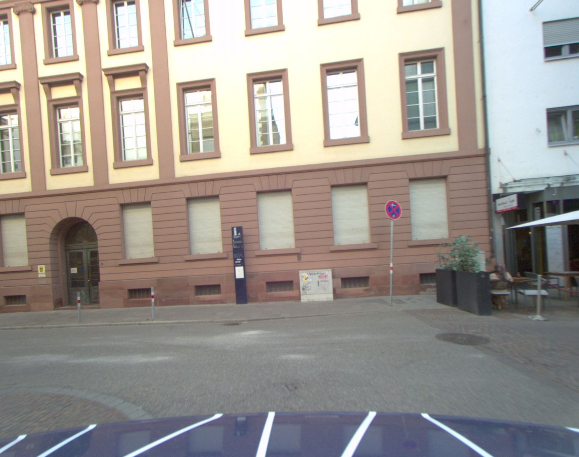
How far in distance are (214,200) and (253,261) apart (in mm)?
2804

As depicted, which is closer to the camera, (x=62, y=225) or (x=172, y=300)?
(x=172, y=300)

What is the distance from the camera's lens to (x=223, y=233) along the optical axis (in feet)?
36.1

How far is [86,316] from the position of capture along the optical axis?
34.0 feet

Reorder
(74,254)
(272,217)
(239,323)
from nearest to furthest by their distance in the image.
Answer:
1. (239,323)
2. (272,217)
3. (74,254)

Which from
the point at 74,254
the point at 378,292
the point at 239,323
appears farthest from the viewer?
the point at 74,254

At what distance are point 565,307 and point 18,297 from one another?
1840 centimetres

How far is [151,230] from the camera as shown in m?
11.4

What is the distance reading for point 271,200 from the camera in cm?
1126

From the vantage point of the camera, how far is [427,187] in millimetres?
11013

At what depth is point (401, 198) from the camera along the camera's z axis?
10810 millimetres

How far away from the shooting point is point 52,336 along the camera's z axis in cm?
778

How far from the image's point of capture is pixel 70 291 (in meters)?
11.8

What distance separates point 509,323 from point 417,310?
2.11 meters

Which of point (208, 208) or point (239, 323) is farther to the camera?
point (208, 208)

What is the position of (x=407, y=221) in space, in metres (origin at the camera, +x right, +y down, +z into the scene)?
(4.07, -0.18, 10.70)

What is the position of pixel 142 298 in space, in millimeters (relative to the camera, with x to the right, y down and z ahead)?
(-5749, 2717, 11088)

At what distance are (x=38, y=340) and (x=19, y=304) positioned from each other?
5.98 metres

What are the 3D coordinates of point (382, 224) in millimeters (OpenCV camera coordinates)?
(3220, -93, 10719)

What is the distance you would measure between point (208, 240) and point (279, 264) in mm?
2906

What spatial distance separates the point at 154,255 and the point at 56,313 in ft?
15.4

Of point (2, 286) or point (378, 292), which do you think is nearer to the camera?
point (378, 292)

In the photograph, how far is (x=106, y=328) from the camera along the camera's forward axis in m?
8.45
